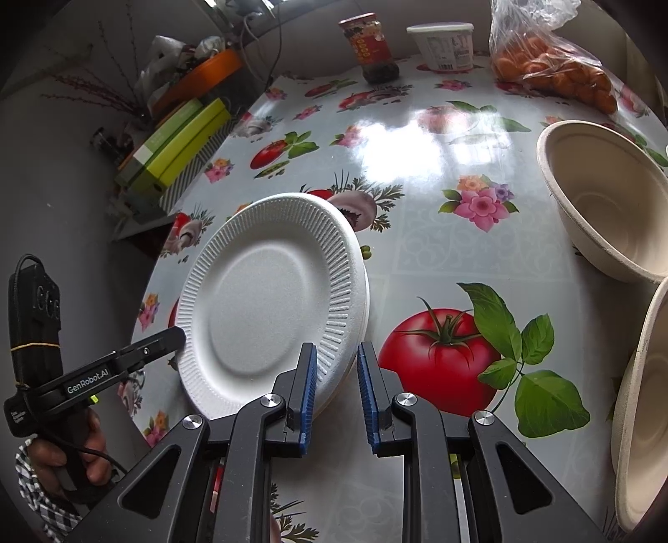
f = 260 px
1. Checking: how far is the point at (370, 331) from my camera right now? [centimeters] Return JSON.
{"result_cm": 14.9}
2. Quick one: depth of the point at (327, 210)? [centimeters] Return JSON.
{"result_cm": 15.7}
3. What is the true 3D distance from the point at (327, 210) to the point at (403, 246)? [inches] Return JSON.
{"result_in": 2.2}
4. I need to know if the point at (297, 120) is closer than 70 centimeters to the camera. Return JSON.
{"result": true}
